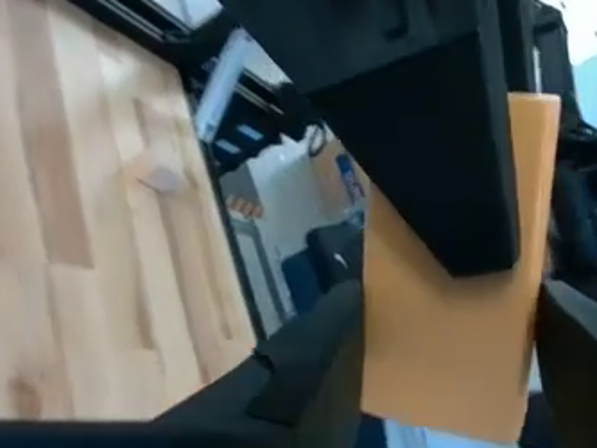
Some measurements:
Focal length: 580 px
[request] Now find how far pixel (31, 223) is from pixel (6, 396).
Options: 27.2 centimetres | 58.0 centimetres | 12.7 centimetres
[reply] 12.7 centimetres
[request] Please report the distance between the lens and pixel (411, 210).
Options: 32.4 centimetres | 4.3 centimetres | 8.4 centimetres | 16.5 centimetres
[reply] 8.4 centimetres
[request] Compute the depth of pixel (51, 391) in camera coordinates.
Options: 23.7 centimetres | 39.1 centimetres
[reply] 39.1 centimetres
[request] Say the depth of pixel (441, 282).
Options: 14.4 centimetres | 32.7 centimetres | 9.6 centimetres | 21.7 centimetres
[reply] 9.6 centimetres
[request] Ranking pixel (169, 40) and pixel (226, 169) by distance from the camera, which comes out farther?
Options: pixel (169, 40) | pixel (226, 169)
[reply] pixel (226, 169)
